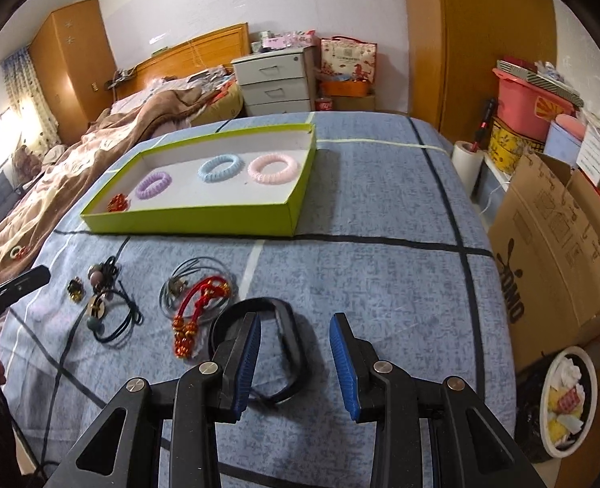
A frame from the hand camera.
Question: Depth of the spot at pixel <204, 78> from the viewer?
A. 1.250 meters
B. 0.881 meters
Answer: A.

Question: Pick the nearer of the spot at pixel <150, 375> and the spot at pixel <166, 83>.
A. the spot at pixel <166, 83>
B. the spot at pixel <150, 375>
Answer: B.

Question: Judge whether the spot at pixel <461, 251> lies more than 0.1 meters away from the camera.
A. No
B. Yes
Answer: B.

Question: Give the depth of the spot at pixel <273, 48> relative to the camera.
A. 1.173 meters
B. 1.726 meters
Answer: A.

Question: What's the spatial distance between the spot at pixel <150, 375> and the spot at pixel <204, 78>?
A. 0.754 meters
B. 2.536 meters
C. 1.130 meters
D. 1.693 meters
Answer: D.

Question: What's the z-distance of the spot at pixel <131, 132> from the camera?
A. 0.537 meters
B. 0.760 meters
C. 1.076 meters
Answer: B.

